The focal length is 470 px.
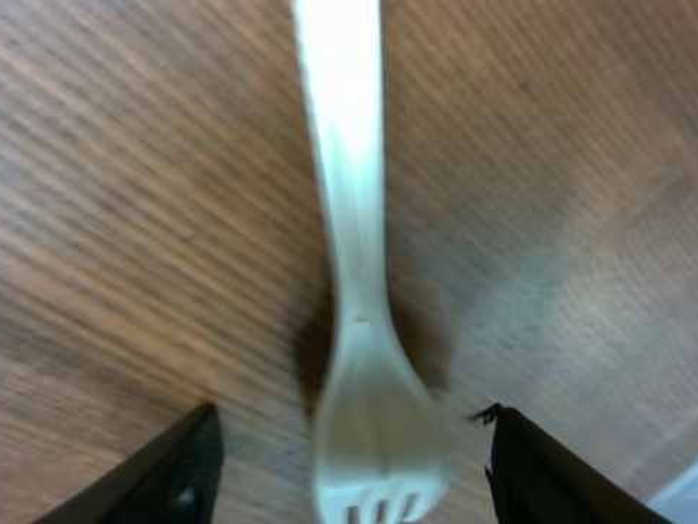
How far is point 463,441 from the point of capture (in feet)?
0.375

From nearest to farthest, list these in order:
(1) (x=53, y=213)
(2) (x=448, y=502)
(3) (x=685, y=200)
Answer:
1. (1) (x=53, y=213)
2. (3) (x=685, y=200)
3. (2) (x=448, y=502)

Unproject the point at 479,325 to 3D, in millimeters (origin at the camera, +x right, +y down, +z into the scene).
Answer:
(28, 14, 101)

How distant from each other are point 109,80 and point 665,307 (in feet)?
0.404

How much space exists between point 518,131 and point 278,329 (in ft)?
0.190

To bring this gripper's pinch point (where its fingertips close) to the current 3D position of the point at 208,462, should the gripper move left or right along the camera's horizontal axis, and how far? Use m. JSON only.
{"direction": "left", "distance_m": 0.028}

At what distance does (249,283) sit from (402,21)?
51 mm

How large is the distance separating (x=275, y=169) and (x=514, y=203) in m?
0.046

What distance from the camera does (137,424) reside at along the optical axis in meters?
0.094

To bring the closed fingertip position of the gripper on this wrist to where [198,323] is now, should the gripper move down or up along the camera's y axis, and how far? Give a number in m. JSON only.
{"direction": "up", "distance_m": 0.023}

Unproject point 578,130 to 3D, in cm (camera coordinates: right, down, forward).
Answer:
(4.3, -2.5, 8.7)

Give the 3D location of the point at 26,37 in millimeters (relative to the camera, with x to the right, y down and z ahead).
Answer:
(-44, -31, 65)

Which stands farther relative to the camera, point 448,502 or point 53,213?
point 448,502

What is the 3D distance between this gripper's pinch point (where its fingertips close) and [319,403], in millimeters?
10

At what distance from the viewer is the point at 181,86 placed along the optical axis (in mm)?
71

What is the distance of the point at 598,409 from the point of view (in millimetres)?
120

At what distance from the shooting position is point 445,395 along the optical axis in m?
0.107

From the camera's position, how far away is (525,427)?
0.266 feet

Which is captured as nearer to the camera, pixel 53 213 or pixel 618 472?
pixel 53 213

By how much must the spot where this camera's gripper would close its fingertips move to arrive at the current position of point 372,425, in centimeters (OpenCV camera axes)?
(0.4, 0.0, 0.2)

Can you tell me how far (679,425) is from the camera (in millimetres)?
129

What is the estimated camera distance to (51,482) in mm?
95

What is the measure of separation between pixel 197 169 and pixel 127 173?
0.011 m

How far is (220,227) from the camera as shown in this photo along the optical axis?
0.267 ft

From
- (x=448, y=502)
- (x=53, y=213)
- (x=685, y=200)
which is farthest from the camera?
(x=448, y=502)

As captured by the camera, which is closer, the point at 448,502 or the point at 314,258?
the point at 314,258

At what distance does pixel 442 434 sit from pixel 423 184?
0.056 meters
